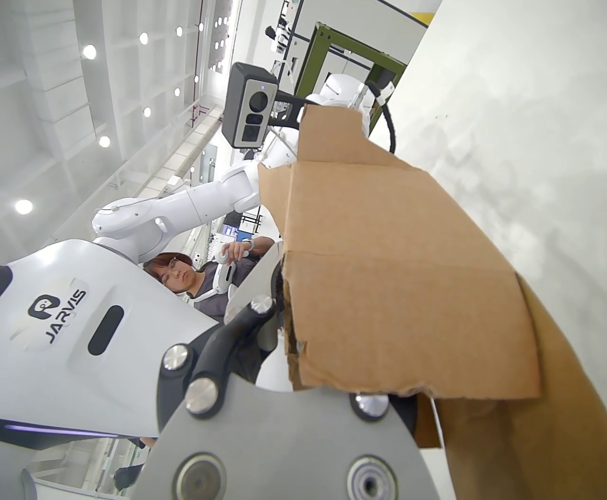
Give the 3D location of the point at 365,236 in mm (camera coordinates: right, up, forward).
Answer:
(25, 1, 81)

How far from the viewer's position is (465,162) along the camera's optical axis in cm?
27.1

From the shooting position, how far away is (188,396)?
5.4cm

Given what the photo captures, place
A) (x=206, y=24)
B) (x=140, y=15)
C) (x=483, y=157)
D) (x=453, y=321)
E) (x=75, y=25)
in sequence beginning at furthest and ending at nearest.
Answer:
(x=206, y=24), (x=140, y=15), (x=75, y=25), (x=483, y=157), (x=453, y=321)

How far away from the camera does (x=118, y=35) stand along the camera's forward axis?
3.81m

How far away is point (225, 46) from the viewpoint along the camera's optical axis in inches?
228.65

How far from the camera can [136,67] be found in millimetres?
4429

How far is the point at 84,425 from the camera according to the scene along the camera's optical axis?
0.26 meters

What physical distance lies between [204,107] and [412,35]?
6.82 metres

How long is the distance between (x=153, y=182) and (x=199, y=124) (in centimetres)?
216.8

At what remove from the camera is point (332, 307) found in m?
0.06

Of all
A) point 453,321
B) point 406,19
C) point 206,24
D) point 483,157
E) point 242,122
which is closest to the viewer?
point 453,321

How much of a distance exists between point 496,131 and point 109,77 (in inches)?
233.91

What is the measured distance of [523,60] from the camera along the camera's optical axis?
21.2 cm

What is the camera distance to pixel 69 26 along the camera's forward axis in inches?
126.19

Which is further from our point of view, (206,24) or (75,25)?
(206,24)

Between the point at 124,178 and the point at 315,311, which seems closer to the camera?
the point at 315,311

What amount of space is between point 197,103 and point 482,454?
8.00 m

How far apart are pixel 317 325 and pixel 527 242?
24.2 cm

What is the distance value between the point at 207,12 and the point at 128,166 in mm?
4435

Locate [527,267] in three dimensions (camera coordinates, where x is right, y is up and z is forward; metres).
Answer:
(0.207, -0.025, 0.183)

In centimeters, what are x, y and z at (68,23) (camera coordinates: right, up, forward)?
(-369.9, 353.9, 316.9)

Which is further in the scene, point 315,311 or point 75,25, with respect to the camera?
point 75,25
